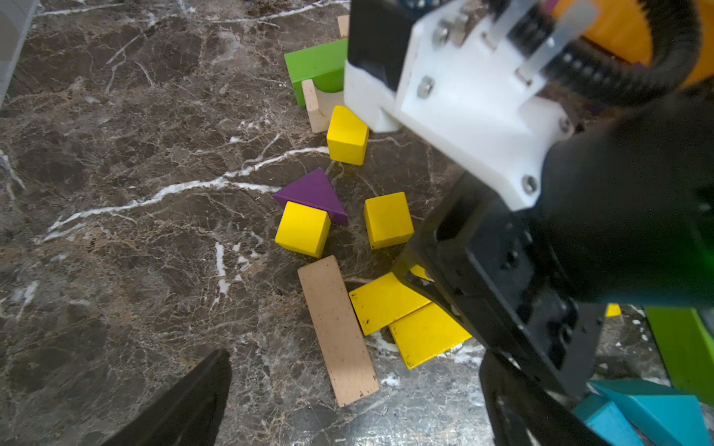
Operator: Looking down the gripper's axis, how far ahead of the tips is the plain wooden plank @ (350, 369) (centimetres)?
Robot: 4.5 cm
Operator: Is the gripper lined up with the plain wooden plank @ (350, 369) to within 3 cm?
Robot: No
